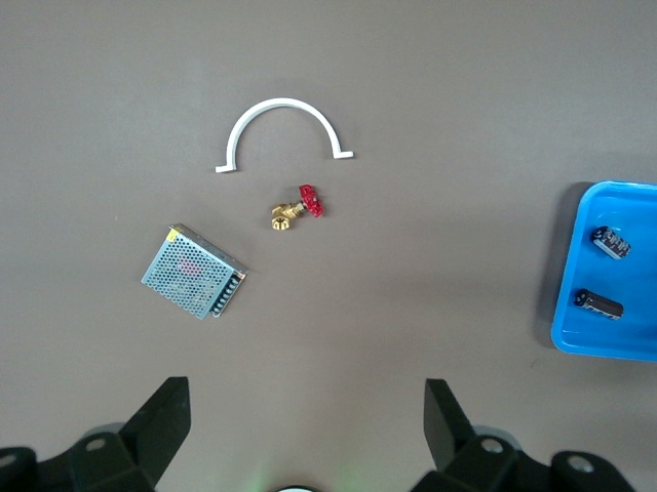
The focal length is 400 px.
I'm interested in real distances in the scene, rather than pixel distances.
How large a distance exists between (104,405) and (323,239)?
482 millimetres

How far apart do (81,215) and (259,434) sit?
46.3cm

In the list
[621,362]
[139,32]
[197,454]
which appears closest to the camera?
[139,32]

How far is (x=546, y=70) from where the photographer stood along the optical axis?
1.825 ft

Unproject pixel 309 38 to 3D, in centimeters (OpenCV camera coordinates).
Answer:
(-3.1, -29.9, 55.7)

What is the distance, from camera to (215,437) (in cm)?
69.0

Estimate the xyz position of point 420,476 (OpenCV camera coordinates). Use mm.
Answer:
(156, 398, 695)

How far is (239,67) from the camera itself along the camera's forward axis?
567 millimetres

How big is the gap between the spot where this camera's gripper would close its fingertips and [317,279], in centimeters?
46.4

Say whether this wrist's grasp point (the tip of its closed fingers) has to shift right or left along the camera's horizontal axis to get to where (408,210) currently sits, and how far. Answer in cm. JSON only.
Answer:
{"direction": "right", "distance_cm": 12.6}

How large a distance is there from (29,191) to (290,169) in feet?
1.34

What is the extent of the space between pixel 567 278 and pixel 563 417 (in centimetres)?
25.8

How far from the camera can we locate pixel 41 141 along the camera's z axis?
1.953 feet

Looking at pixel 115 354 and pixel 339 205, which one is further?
pixel 115 354

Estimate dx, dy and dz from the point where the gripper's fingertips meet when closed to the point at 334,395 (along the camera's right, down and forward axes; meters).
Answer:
(0.014, 0.181, 0.503)

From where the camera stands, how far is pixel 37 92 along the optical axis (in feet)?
1.91

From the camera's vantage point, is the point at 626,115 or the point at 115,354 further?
the point at 115,354

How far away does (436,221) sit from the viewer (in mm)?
605

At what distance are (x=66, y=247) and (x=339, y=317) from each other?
0.45 meters

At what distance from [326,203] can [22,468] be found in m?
0.53

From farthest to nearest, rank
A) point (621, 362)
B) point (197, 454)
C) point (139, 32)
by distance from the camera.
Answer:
point (197, 454) → point (621, 362) → point (139, 32)

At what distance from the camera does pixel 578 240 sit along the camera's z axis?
57.1 cm

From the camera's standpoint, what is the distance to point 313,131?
582 mm

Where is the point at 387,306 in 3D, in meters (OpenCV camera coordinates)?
(0.089, 0.090, 0.634)

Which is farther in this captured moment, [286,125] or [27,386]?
[27,386]

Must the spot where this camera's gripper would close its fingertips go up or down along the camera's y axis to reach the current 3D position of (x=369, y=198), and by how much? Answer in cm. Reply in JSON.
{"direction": "up", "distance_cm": 14.1}

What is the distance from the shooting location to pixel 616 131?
0.57m
